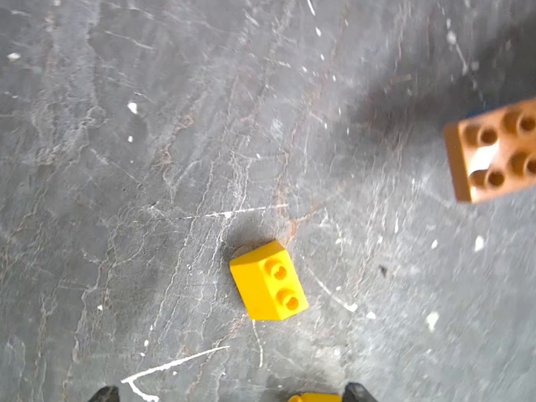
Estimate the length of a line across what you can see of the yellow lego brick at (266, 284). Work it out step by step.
True size ≈ 3.4 cm
Edges: (241, 295), (296, 273)
Size in pixels = √((296 − 241)² + (295 − 273)²) = 59 px
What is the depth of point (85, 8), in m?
0.17
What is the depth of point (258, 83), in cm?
17.8
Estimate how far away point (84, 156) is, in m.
0.18
